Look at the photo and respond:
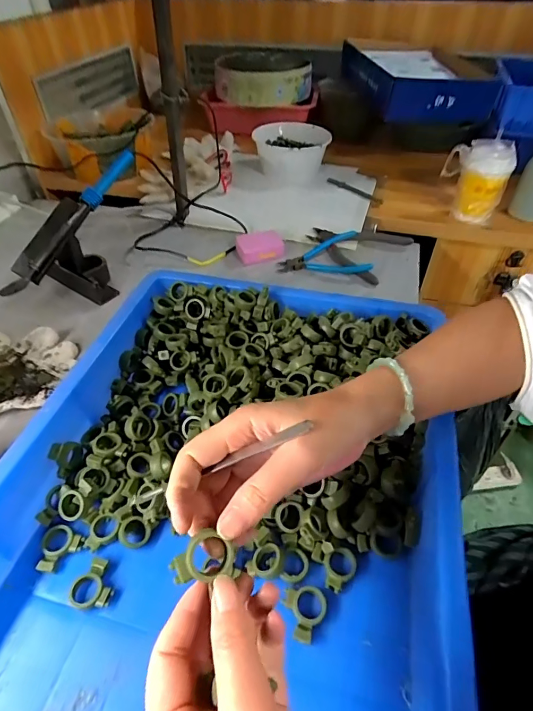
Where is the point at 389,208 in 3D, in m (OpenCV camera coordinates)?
(0.243, -0.291, 0.791)

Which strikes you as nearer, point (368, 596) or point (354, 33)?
point (368, 596)

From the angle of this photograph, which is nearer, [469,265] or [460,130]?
[469,265]

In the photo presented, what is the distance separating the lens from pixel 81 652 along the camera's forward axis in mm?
305

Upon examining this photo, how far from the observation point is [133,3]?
1.199 m

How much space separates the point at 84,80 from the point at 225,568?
1333 mm

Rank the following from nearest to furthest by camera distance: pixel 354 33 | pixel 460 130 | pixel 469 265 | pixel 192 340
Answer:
pixel 192 340 → pixel 469 265 → pixel 460 130 → pixel 354 33

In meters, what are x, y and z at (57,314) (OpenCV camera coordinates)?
(-0.323, -0.063, 0.621)

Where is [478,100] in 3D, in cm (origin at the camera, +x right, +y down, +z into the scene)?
(44.2, -53.3, 83.8)

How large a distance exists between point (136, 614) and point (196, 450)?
17.5 centimetres

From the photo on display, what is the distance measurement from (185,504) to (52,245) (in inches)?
19.43

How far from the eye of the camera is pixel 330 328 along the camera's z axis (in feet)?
1.480

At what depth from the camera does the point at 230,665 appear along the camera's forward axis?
0.185 meters

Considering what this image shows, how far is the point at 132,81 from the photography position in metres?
1.269

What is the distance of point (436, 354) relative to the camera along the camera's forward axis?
31.4cm

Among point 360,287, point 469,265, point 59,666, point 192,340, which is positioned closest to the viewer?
point 59,666

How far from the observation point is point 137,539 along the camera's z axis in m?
0.352

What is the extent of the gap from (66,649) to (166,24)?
0.799m

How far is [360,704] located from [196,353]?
0.344 meters

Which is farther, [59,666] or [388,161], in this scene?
[388,161]

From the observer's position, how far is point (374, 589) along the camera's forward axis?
33.0 centimetres

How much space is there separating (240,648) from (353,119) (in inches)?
42.26

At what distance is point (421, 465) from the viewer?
0.377m
